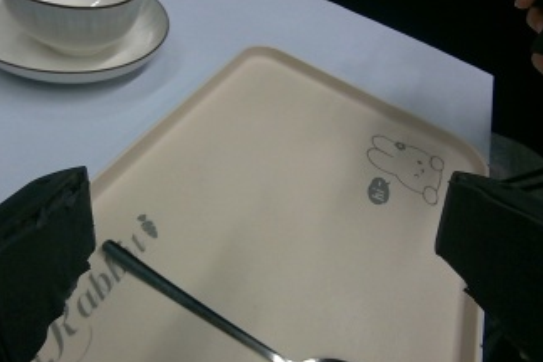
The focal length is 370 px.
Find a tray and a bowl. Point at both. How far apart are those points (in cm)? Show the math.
Tray: pixel (272, 198), depth ~ 28.0 cm
Bowl: pixel (74, 7), depth ~ 26.6 cm
Difference across the image ~ 20.4 cm
Depth difference = 28.0 - 26.6 = 1.4 cm
Total distance = sqrt(difference across the image**2 + depth difference**2) = sqrt(20.4**2 + 1.4**2) = 20.4 cm
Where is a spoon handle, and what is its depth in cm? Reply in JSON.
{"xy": [131, 263], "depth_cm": 22.1}
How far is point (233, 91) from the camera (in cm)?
35.4
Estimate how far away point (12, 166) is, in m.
0.254
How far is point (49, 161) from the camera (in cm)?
26.3
